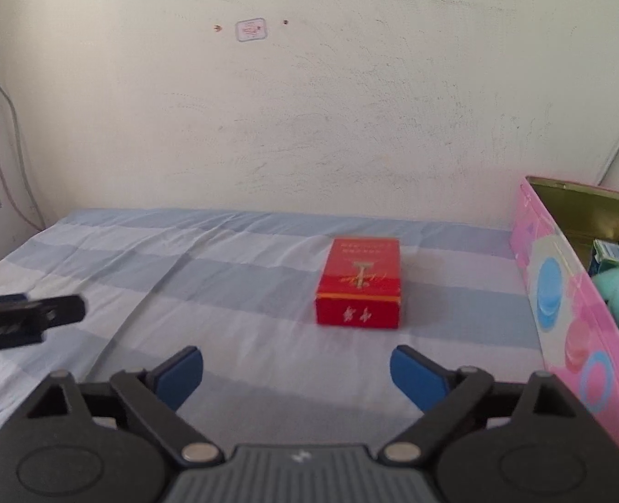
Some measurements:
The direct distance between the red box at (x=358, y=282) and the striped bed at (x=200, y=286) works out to 13 cm.
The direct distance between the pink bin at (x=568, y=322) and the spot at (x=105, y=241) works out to 46 cm.
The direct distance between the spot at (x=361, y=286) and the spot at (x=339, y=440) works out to 10 cm.
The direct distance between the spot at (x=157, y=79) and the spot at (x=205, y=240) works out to 21 cm.
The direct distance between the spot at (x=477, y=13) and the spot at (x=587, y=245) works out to 26 cm.
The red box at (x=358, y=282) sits 22 cm from the camera.
